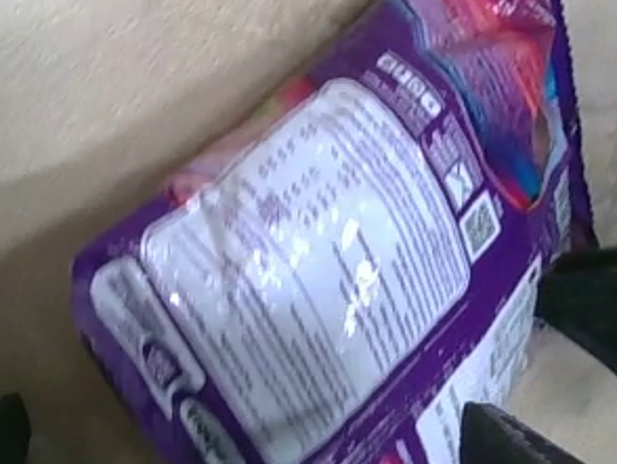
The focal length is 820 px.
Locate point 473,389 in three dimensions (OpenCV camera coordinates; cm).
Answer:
(3.9, 3.8, 19.4)

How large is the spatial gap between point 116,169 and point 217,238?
0.103 ft

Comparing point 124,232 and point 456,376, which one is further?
point 456,376

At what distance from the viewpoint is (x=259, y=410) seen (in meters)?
0.148

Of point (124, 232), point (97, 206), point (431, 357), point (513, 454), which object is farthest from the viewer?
point (431, 357)

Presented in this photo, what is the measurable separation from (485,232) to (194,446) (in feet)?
0.265

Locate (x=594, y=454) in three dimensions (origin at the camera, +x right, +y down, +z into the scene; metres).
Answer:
(0.110, 0.085, 0.311)

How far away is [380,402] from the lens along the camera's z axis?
0.169m

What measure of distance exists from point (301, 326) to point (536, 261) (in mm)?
79

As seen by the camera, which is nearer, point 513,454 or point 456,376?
point 513,454

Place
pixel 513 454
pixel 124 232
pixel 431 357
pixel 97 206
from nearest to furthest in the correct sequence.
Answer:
pixel 513 454 < pixel 124 232 < pixel 97 206 < pixel 431 357

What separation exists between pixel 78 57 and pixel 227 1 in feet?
0.122

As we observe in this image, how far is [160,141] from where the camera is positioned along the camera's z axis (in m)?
0.166

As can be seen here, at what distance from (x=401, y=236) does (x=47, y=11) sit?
0.079 metres

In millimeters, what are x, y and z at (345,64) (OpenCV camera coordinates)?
(7, -34, 169)

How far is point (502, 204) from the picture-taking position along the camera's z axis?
186 millimetres

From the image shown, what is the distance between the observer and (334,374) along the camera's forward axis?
0.519 feet

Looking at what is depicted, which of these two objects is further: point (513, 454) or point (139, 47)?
point (139, 47)

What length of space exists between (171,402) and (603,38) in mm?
205

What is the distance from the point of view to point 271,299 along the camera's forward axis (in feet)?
0.481

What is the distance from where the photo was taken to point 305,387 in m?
0.154

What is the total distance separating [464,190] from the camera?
17.7 centimetres

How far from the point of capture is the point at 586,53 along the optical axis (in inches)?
10.64
